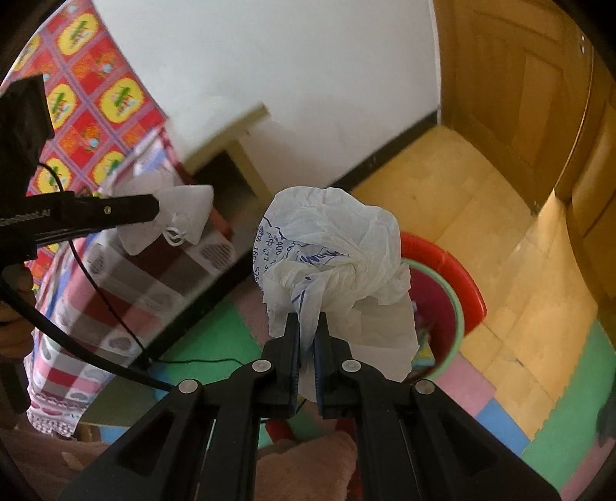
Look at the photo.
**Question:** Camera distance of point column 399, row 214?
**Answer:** Around 1104 mm.

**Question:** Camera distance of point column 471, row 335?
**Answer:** Around 724 mm.

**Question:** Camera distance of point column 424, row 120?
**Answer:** Around 1016 mm.

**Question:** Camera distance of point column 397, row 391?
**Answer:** Around 68 mm.

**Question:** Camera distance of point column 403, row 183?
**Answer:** Around 1207 mm.

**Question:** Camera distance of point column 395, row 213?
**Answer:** Around 1109 mm.

